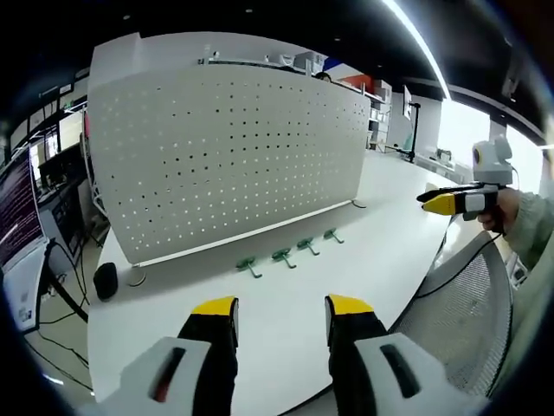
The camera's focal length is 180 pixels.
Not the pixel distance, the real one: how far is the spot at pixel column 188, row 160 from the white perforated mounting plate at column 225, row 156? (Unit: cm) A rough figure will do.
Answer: 7
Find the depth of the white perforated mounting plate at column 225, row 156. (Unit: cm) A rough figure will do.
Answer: 32
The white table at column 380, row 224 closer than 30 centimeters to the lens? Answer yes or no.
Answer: No
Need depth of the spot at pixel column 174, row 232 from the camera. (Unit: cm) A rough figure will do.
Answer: 32
